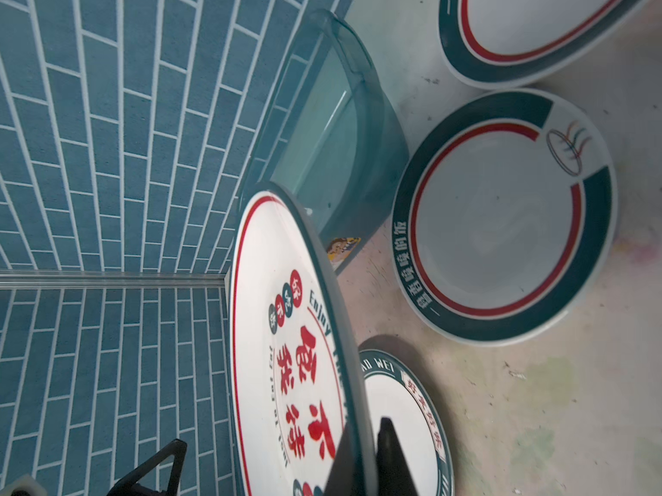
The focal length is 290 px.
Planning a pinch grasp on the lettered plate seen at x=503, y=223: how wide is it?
Roughly 17.4cm.
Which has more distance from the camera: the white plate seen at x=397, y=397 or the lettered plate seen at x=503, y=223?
The more distant is the white plate.
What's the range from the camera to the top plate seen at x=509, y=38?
Its depth is about 22.4cm.
